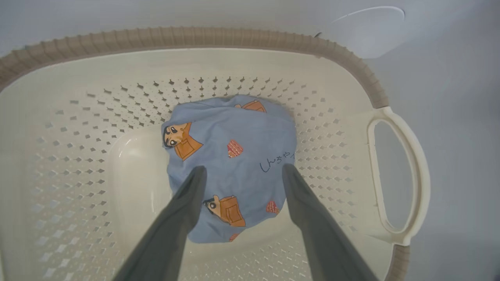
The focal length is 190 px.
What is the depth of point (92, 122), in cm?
16.8
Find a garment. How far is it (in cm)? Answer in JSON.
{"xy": [229, 135], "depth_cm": 20.0}
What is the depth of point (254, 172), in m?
0.214
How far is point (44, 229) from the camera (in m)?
0.133
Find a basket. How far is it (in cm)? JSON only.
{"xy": [89, 102], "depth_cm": 14.4}
